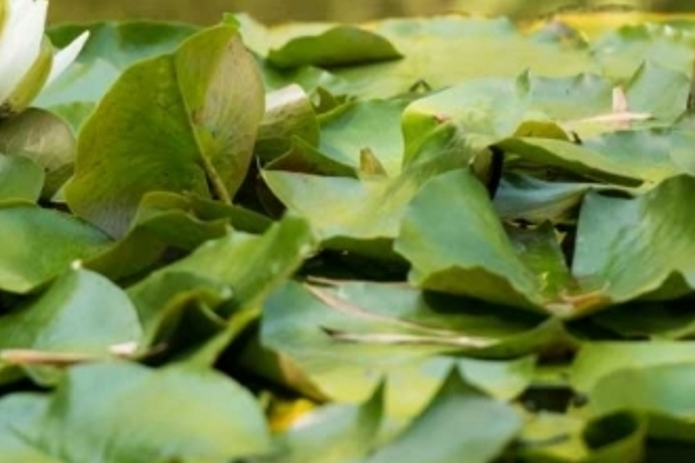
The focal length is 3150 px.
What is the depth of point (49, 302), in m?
1.444
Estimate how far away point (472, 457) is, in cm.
129.3
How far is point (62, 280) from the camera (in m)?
1.449
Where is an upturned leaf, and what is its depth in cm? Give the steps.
Location: (169, 131)
Edges: (74, 213), (253, 59)
Span in the image = √((253 − 74)² + (213 − 59)²) = 236 px
True span ≈ 11.3 cm
Depth = focal length × true span / span in the image = 3150 × 11.3 / 236 = 150.8 cm
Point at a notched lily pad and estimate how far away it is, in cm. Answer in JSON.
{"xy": [87, 445], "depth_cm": 132.5}
